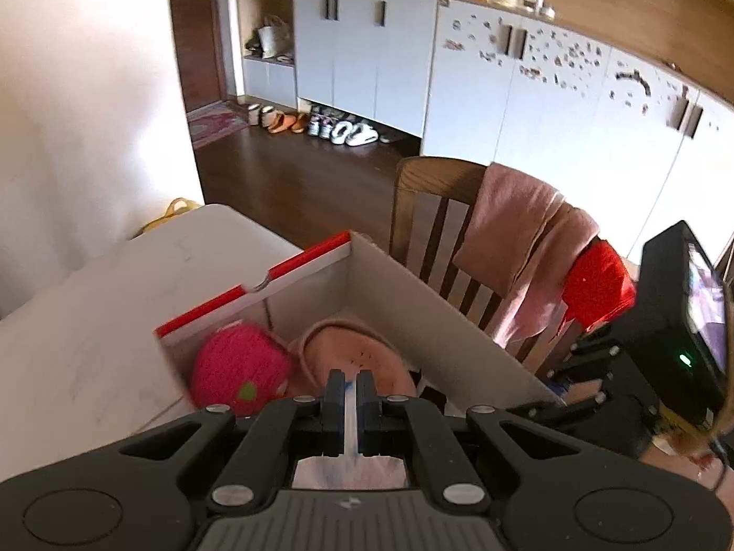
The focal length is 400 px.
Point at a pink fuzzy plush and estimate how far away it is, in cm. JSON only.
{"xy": [243, 367], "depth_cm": 29.2}
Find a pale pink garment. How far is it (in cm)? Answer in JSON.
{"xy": [523, 241], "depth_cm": 60.4}
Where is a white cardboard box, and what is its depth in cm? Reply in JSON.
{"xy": [345, 277], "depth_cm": 41.9}
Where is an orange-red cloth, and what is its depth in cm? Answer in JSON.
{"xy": [599, 289], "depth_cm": 49.9}
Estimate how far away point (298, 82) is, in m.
2.406
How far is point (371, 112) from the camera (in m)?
2.163
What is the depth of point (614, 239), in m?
1.538
